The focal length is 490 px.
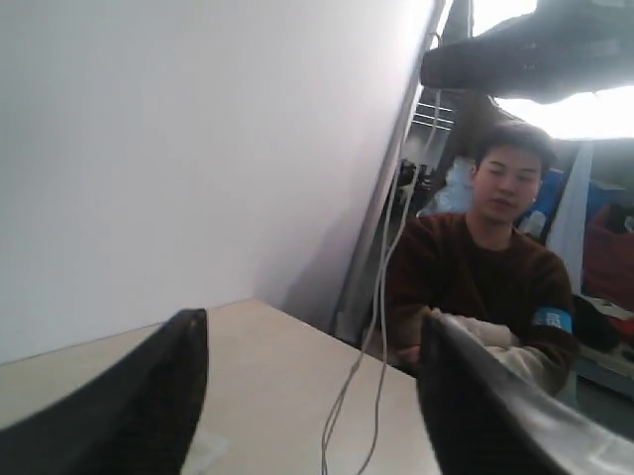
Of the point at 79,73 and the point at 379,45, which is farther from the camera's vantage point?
the point at 379,45

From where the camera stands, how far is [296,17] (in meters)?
0.901

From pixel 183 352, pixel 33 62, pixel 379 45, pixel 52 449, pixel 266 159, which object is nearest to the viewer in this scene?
pixel 52 449

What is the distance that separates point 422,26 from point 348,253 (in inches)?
27.13

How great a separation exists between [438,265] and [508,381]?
3.942 ft

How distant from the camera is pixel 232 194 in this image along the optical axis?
3.009 feet

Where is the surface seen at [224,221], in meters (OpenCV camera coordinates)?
(-0.173, 0.011, 0.925)

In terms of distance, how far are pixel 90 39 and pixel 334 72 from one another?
0.585 metres

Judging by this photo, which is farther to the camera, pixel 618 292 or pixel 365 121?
pixel 618 292

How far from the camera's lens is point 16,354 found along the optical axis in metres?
0.652

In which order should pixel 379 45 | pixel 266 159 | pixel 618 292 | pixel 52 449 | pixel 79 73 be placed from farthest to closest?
pixel 618 292 > pixel 379 45 > pixel 266 159 > pixel 79 73 > pixel 52 449

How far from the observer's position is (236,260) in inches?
39.54

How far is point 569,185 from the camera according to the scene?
2164mm

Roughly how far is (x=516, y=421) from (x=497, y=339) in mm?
1170

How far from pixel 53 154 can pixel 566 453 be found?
649 mm

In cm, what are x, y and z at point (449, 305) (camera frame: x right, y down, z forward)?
(33.7, 22.7, 122.9)

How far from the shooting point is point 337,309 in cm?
155.2

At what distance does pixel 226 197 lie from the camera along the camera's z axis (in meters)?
0.907

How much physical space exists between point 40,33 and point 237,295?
2.134ft

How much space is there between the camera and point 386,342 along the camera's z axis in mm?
1230

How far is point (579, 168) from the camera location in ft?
7.114

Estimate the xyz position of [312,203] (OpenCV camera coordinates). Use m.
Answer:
(-0.007, -0.029, 1.193)

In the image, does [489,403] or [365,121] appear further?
[365,121]
